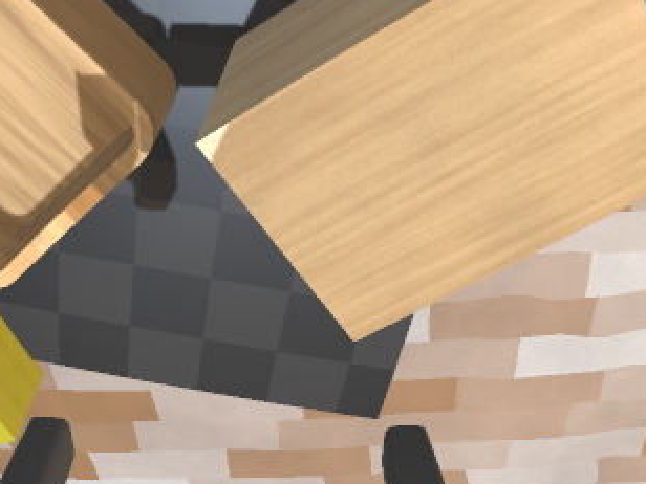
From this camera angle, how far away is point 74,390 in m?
0.271

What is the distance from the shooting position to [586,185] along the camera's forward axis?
149mm

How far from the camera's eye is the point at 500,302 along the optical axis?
9.69 inches

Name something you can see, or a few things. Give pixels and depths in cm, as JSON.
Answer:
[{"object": "block", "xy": [451, 105], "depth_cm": 14.1}]

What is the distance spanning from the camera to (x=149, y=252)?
23.8 centimetres

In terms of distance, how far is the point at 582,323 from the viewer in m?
0.250

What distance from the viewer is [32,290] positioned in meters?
0.247
